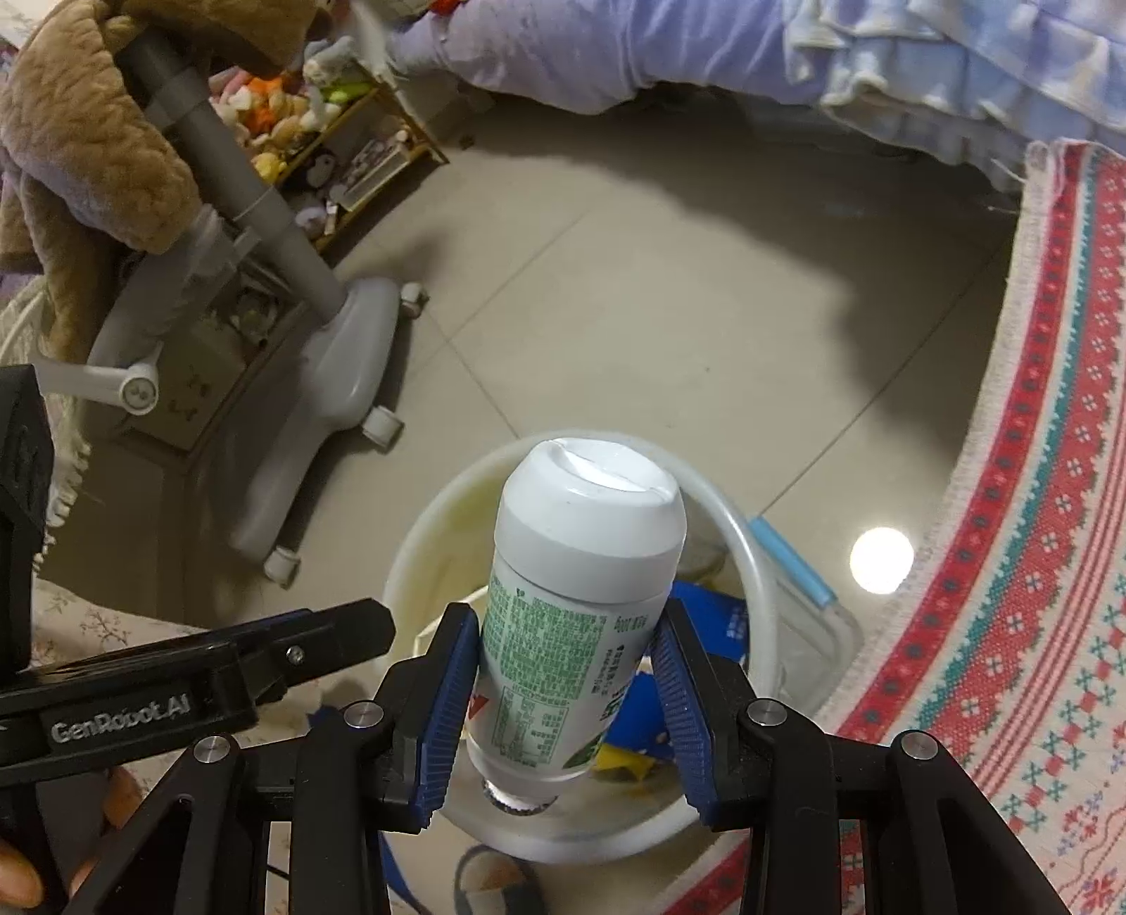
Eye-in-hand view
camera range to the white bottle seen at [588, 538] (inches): 3
